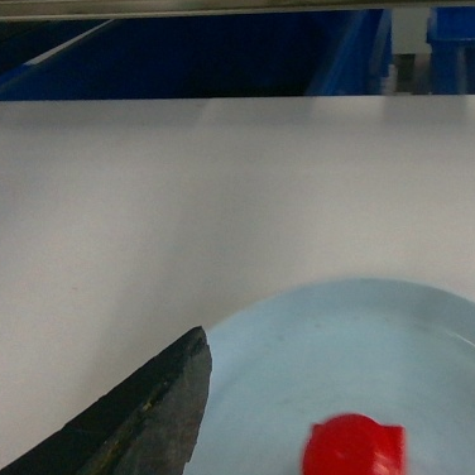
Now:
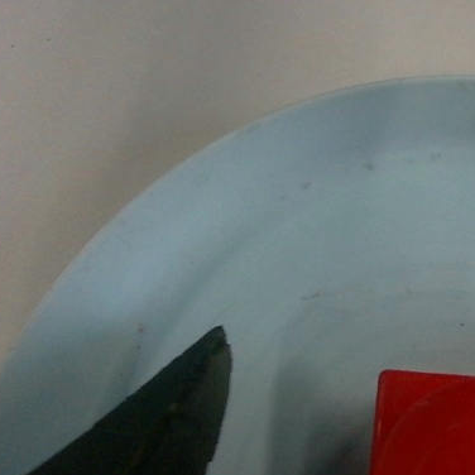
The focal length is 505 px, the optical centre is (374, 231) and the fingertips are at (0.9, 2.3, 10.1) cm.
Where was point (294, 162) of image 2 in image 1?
[275, 324]
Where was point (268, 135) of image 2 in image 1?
[261, 310]
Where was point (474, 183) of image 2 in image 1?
[376, 333]
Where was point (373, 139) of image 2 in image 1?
[319, 310]
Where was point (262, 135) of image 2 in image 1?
[257, 310]
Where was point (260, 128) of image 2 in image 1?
[257, 306]
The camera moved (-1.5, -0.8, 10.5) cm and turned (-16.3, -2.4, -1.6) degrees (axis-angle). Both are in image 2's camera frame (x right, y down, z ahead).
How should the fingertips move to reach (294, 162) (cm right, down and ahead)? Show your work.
Same point in image 1: (275, 324)
Lens distortion: small, but the point shifts too little to triangulate reliably
Depth by eye ≈ 12.9 cm
Right of the camera = (x - centre x) × depth / focal length = (294 - 374) × 12.9 / 505 = -2.0 cm
Down from the camera = (y - centre y) × depth / focal length = (162 - 231) × 12.9 / 505 = -1.8 cm
From the fingertips = (right, down, depth) - fingertips = (-2.0, -1.8, 12.9) - (0.9, 2.3, 10.1) = (-2.9, -4.1, 2.8) cm
If I closed now, would that point be between the fingertips? no
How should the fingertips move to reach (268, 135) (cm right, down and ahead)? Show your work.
Same point in image 1: (261, 310)
Lens distortion: small
Corrected for the turn = (261, 310) rotated by (16.3, 2.4, 1.6) degrees = (283, 162)
Shift in y = 162 - 135 = 27 px
Pixels from centre = 162 - 231 = -69 px
Depth = (focal length × move down - pixels from centre × move ahead) / shift = (505 × (-0.8) - (-69) × 10.5) / 27 = (-404 - (-724.5)) / 27 = 320.5 / 27 = 11.9 cm
Right of the camera = (x - centre x) × depth / focal length = (268 - 374) × 11.9 / 505 = -2.5 cm
Down from the camera = (y - centre y) × depth / focal length = (135 - 231) × 11.9 / 505 = -2.3 cm
From the fingertips = (right, down, depth) - fingertips = (-2.5, -2.3, 11.9) - (0.9, 2.3, 10.1) = (-3.4, -4.6, 1.8) cm
If I closed now, would that point be between the fingertips? no
